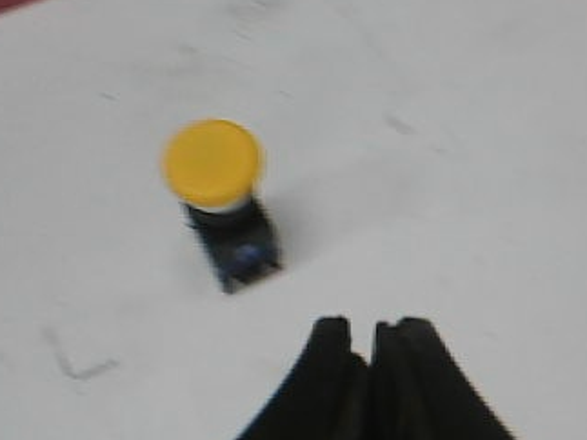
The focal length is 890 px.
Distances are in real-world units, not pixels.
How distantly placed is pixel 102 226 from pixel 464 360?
173 mm

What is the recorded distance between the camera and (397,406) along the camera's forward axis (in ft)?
0.340

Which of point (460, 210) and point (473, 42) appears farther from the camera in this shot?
point (473, 42)

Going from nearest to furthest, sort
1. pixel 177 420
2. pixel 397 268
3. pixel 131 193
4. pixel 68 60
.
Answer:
pixel 177 420, pixel 397 268, pixel 131 193, pixel 68 60

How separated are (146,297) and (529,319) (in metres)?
0.166

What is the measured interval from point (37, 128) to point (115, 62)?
51mm

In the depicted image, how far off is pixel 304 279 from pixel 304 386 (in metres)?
0.291

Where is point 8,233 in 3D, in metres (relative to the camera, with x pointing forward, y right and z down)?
(0.418, -0.127, 0.006)

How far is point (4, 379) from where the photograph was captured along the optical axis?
15.14 inches

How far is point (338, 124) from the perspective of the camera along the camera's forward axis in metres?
0.432

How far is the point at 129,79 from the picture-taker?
0.455m

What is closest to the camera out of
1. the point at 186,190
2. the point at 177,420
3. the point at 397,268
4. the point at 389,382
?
the point at 389,382

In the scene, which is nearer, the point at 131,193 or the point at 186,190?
the point at 186,190

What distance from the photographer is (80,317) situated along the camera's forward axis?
395 millimetres

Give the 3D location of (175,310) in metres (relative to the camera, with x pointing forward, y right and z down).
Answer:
(0.392, -0.050, 0.038)

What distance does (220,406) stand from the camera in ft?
1.213

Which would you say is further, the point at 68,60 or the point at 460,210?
the point at 68,60

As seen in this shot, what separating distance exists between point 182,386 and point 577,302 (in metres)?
0.170

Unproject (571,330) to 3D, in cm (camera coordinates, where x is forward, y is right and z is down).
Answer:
(37.1, 11.8, 4.7)

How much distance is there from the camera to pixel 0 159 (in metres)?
0.438

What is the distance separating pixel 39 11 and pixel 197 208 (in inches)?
7.80

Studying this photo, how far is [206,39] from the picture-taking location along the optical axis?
1.524 feet

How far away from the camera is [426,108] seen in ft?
1.420
